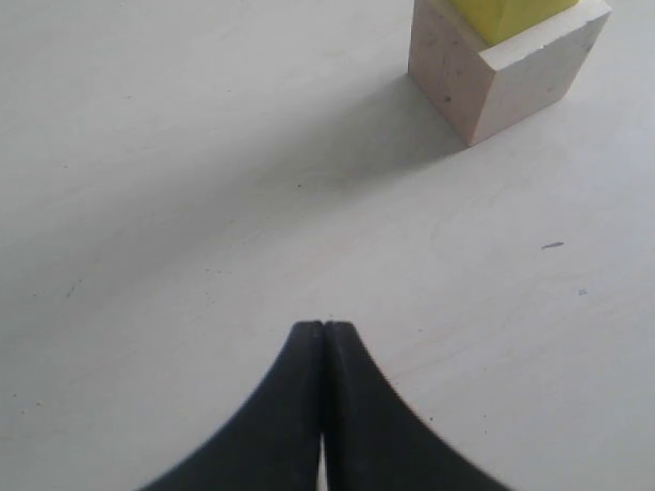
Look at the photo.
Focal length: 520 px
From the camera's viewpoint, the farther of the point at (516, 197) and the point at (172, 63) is the point at (172, 63).
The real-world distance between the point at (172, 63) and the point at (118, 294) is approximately 0.19 m.
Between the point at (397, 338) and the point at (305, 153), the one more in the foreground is the point at (397, 338).
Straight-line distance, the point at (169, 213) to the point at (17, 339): 0.12 m.
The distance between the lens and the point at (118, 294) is 0.34 m.
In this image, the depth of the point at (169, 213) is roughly 0.36 m.
